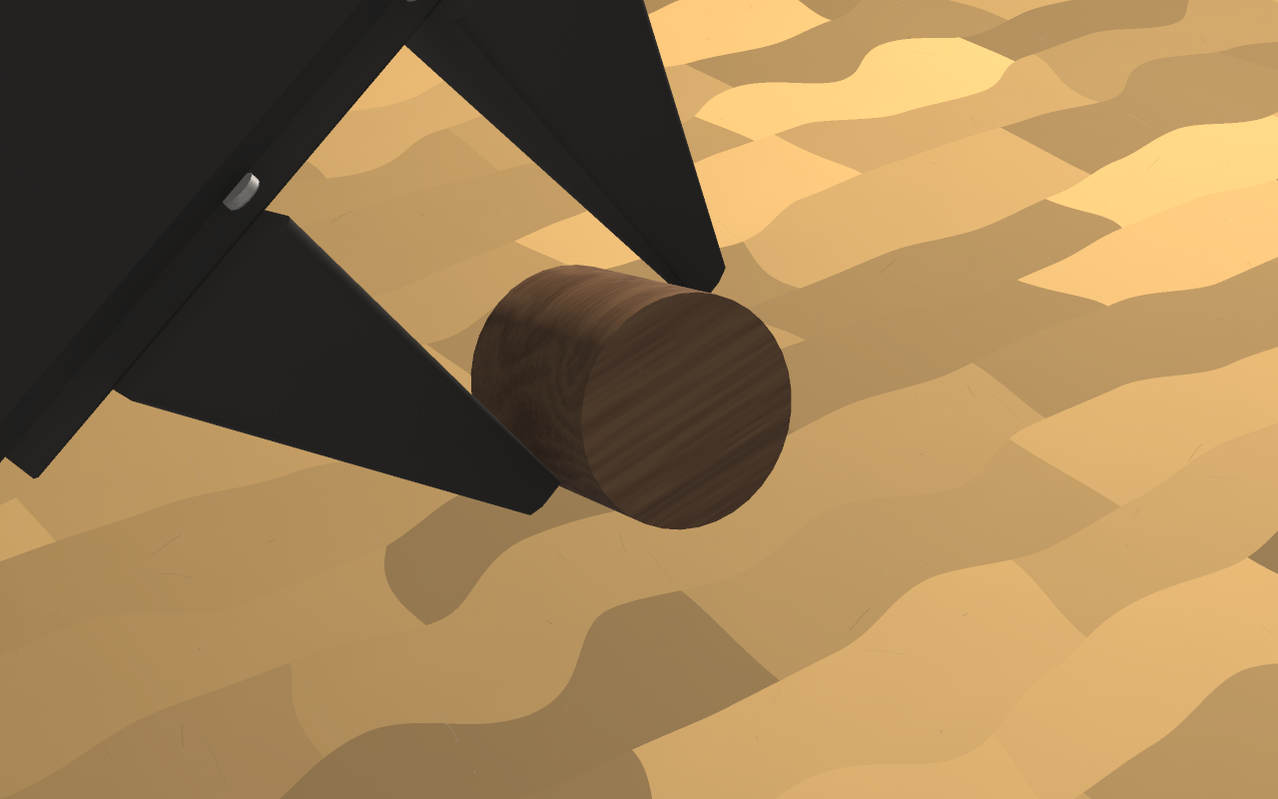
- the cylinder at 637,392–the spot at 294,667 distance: 538 mm
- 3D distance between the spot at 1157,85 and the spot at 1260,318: 260 mm
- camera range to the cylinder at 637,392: 275 mm
